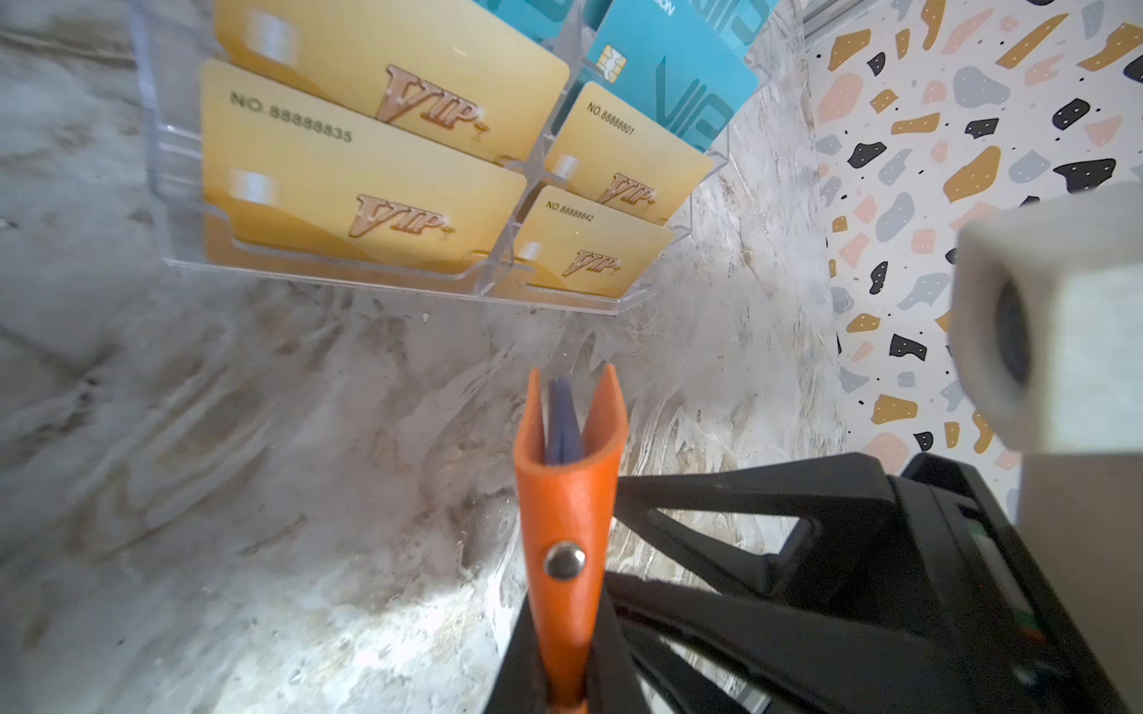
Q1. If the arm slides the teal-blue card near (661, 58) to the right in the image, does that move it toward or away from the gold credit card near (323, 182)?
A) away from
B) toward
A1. A)

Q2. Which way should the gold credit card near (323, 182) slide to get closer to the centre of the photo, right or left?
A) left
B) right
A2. B)

